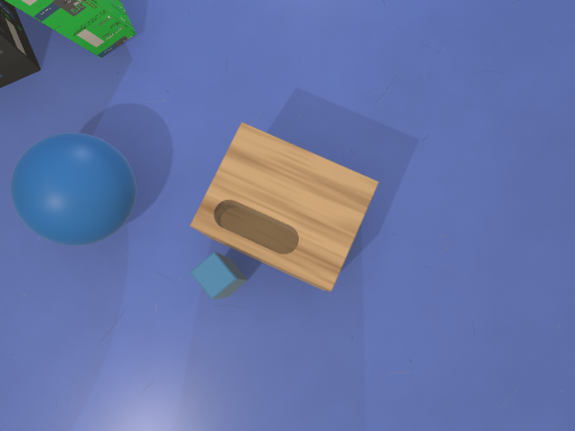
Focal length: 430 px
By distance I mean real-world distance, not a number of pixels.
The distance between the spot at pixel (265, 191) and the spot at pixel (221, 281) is 52 millimetres.
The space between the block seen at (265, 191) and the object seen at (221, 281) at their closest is 7 millimetres.
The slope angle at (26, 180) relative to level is 20 deg.
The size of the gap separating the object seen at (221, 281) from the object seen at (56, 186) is 56 millimetres.
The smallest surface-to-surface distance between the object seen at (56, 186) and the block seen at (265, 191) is 45 millimetres.
